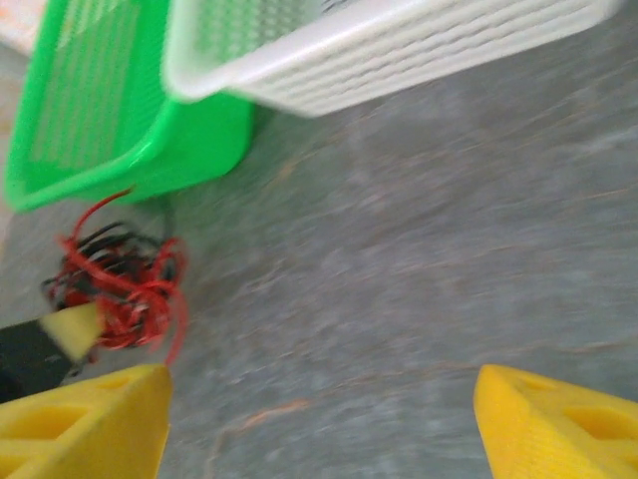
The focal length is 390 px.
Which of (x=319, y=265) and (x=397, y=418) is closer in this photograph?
(x=397, y=418)

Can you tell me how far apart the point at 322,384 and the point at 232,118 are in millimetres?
207

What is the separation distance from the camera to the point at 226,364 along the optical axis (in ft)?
0.95

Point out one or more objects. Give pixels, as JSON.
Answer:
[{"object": "cables", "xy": [121, 280]}]

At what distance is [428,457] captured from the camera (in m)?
0.20

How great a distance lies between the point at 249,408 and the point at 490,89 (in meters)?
0.26

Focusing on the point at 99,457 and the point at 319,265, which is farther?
the point at 319,265

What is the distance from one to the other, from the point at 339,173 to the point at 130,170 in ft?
0.46

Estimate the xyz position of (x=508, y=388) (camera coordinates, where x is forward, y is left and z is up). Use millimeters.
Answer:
(78, -37, -31)

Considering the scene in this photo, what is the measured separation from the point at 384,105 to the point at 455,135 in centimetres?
5.8

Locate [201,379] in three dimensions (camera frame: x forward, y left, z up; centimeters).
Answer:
(29.9, 9.3, -11.0)

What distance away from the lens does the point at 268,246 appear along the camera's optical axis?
0.966ft

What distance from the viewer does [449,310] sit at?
21.2cm

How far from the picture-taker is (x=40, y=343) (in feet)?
0.78

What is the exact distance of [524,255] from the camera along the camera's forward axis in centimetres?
19.8

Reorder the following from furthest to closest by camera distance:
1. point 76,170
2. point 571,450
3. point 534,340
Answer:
point 76,170
point 534,340
point 571,450

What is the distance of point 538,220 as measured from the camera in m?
0.20

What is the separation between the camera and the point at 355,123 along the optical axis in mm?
278
